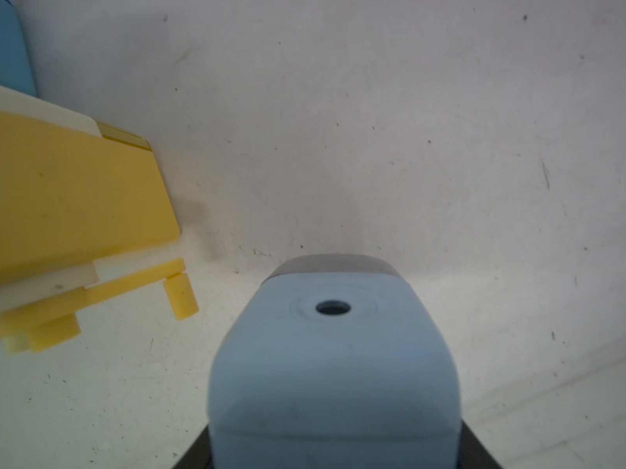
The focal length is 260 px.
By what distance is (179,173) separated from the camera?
155 millimetres

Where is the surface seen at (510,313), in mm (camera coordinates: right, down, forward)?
(113, 42, 146)

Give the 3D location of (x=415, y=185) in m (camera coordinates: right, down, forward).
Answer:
(0.057, -0.026, 0.144)

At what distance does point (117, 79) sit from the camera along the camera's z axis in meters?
0.153

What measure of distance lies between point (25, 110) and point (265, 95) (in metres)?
0.095

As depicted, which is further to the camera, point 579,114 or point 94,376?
point 94,376

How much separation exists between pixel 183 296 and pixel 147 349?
0.218 feet

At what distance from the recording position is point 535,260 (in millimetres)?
142

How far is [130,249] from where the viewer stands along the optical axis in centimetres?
12.6

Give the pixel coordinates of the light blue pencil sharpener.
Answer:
(332, 365)

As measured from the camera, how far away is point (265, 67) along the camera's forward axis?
0.145 meters

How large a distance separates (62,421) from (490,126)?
30.8 cm

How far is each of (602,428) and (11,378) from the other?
365 mm

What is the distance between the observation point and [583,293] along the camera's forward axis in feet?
0.463

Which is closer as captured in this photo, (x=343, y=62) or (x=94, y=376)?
(x=343, y=62)

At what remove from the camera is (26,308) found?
9.0 centimetres

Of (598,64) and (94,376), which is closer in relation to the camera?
(598,64)

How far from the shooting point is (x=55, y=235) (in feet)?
0.320
